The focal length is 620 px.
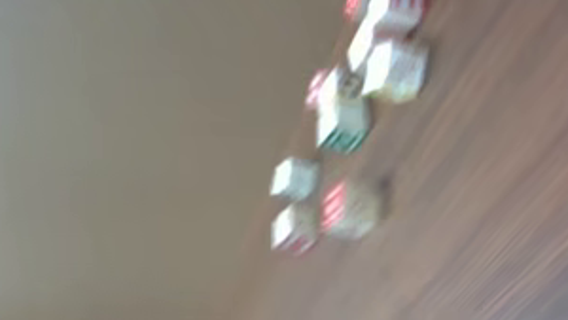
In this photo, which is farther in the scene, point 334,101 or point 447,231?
point 334,101

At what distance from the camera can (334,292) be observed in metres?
0.519

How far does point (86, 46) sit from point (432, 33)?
0.360 metres

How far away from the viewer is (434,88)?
1.442ft

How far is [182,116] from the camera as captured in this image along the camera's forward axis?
2.302 ft

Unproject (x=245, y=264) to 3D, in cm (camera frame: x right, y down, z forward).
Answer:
(-5.2, 13.3, 79.5)

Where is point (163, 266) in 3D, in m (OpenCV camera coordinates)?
(-0.173, 0.152, 0.870)

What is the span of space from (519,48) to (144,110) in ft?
1.444

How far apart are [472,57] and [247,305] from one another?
17.50 inches

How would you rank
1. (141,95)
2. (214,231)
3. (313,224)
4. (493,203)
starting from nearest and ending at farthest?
(493,203), (313,224), (141,95), (214,231)

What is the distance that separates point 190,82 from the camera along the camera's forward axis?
673 mm

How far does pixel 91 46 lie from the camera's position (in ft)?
2.068

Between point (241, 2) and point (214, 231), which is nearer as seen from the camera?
point (241, 2)

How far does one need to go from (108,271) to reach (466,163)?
0.630m

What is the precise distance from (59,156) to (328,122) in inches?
14.50

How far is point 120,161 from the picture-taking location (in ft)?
2.427

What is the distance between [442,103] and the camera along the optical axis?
0.424m

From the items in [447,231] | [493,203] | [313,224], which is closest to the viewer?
[493,203]

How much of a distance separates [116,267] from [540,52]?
67.9 centimetres

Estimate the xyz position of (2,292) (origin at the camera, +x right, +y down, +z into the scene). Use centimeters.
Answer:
(-43.0, 20.6, 89.3)

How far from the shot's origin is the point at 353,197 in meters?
0.473

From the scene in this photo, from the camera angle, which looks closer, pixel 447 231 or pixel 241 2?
pixel 447 231

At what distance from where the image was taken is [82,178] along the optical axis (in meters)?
0.754
